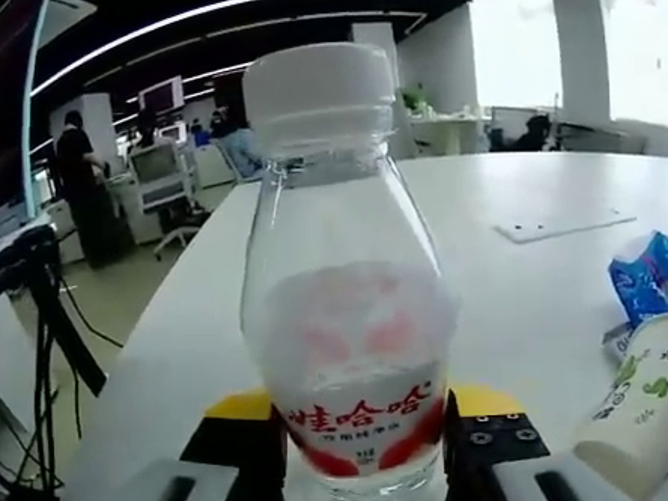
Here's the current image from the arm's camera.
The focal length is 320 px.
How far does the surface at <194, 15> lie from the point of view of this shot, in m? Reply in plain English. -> About 3.344 m from the camera.
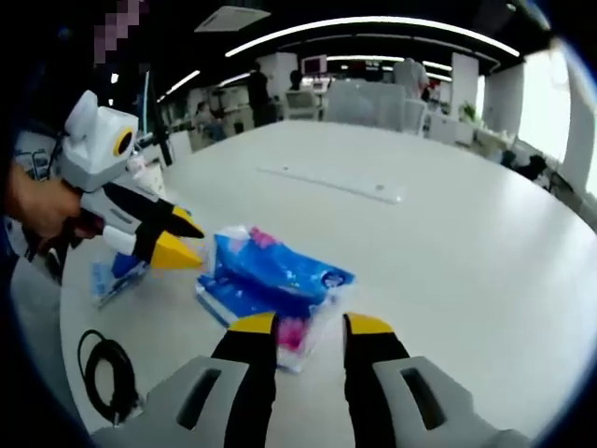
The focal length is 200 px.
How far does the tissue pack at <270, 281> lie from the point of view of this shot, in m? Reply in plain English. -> About 0.156 m from the camera.
